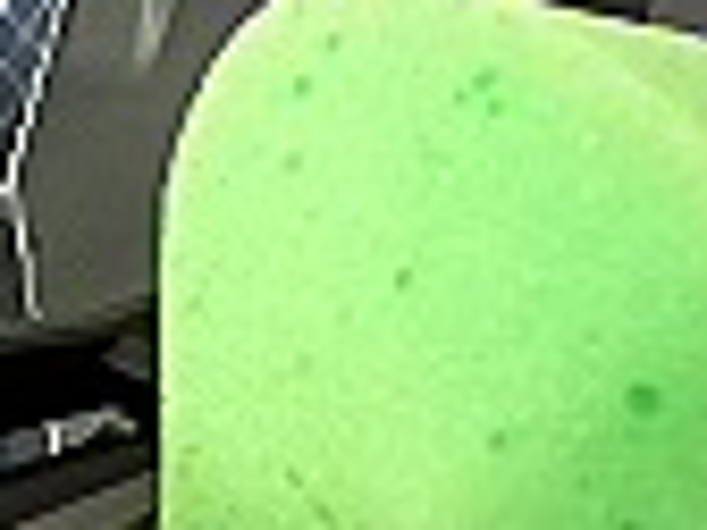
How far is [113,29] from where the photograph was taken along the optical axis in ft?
1.76

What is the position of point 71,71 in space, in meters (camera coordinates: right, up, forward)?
(-0.207, 0.143, 0.550)

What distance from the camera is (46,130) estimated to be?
0.55 m

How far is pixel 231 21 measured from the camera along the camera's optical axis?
50.0 centimetres

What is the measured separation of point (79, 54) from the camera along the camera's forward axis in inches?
21.57

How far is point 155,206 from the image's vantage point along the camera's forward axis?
1.661 ft

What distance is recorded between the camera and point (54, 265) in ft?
1.75

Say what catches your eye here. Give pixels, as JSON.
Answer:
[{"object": "sponge", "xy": [534, 298]}]

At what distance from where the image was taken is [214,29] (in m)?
0.50

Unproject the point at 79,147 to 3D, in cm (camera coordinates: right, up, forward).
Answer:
(-19.7, 8.5, 53.8)

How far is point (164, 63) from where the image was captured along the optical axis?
51.9 centimetres
